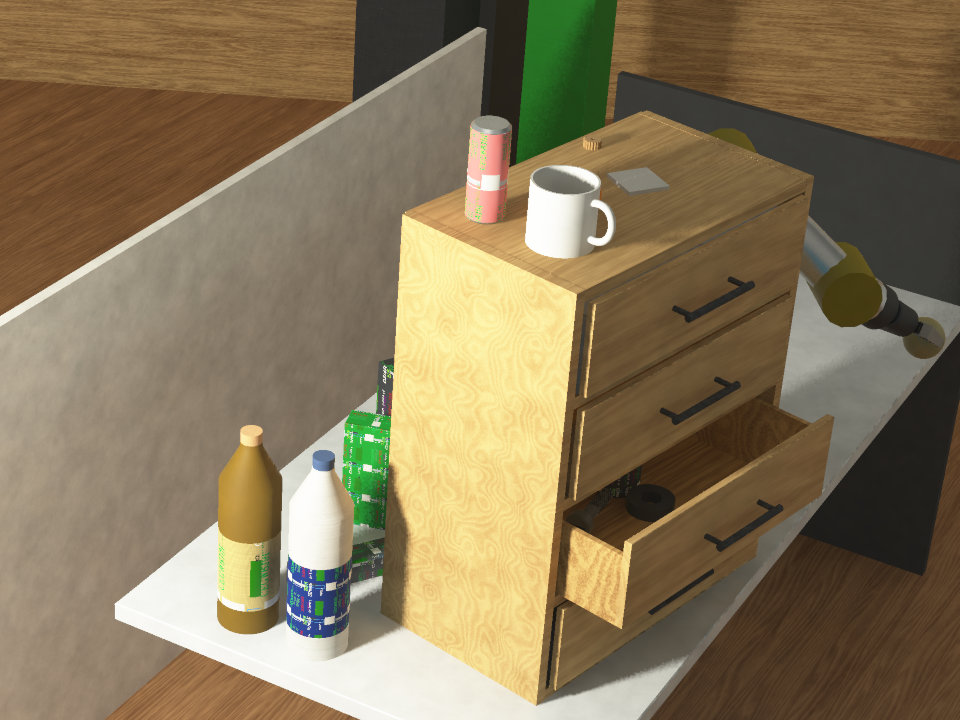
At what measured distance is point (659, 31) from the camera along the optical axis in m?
6.252

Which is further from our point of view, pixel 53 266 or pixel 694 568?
pixel 53 266

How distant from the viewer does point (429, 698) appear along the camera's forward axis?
3102 millimetres

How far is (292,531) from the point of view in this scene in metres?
3.075

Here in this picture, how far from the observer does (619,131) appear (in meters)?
3.229

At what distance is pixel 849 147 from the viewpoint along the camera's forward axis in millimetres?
4196

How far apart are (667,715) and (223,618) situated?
1144mm

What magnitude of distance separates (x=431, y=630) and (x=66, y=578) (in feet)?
2.595

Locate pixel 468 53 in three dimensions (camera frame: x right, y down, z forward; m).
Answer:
(-0.023, -0.603, 4.460)

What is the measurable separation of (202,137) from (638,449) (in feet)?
10.796

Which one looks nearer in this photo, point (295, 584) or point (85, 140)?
point (295, 584)

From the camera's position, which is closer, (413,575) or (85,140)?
(413,575)

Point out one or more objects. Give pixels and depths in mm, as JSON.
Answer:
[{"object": "can", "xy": [488, 169], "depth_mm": 2897}, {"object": "bottle", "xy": [249, 538], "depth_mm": 3120}]

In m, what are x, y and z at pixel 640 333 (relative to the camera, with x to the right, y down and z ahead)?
(0.207, -0.034, 2.917)

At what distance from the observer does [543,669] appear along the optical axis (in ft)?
10.108

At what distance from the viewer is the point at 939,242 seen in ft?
13.736

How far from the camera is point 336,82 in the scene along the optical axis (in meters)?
6.337

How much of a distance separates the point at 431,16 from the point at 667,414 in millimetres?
2422
